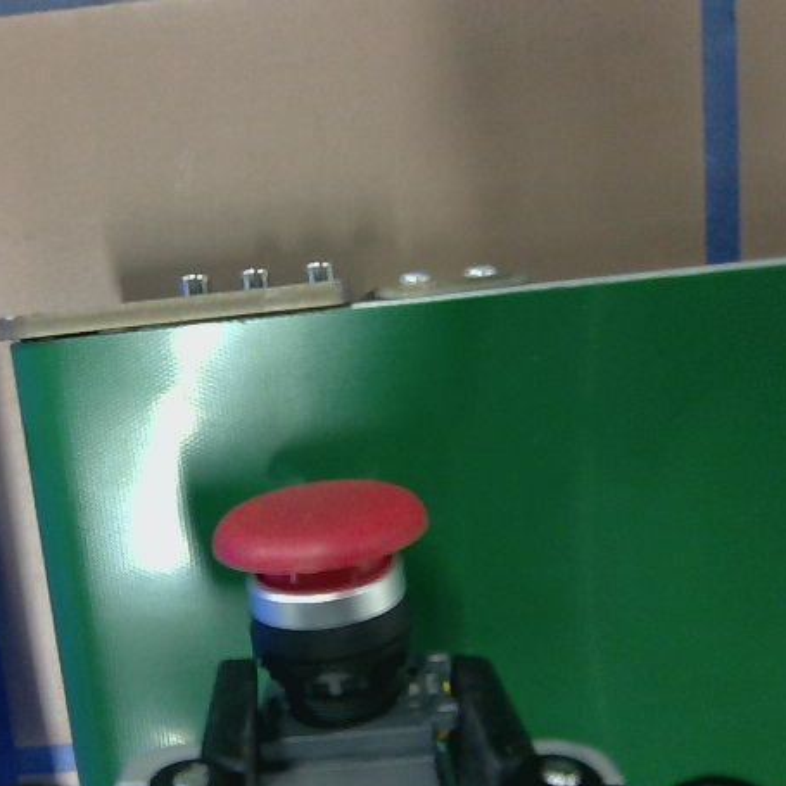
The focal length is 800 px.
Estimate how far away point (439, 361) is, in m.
0.18
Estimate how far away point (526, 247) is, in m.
0.24
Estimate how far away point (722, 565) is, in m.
0.18
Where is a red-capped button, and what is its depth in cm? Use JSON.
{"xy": [327, 526], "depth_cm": 13.6}
